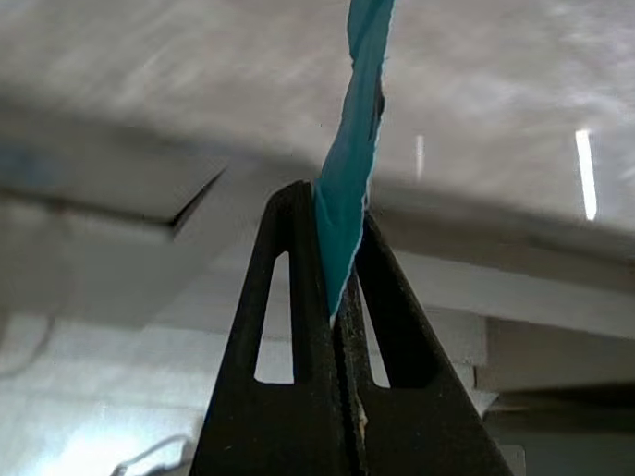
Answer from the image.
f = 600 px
lens-to-point (308, 158) distance (inches): 12.6
point (58, 89) distance from viewpoint (inches): 10.7
point (171, 74) or point (480, 101) in front: point (171, 74)
